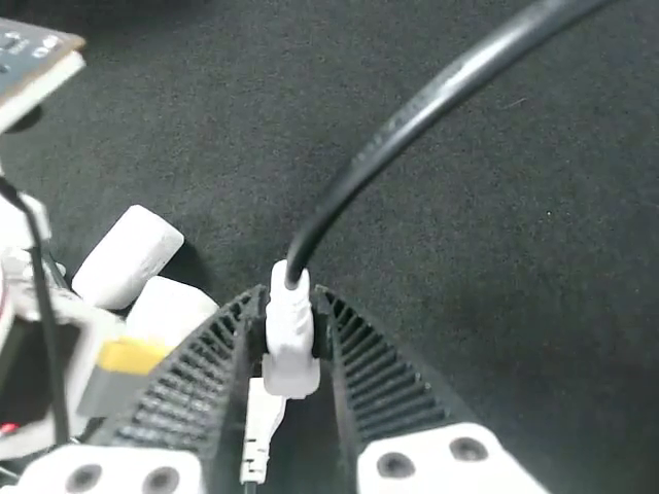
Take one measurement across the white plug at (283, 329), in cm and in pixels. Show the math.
True size ≈ 1.2 cm
Edges: (266, 329), (313, 329)
Size in pixels = 313 - 266 = 47 px
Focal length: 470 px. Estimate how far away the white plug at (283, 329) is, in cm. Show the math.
Distance from the camera = focal length * true size / size in pixels = 470 * 1.2 / 47 = 12.0 cm
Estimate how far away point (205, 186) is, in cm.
25.4
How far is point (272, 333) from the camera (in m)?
0.119
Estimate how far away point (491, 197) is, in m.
0.217
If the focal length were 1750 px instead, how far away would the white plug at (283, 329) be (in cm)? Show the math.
Distance from the camera = focal length * true size / size in pixels = 1750 * 1.2 / 47 = 44.7 cm
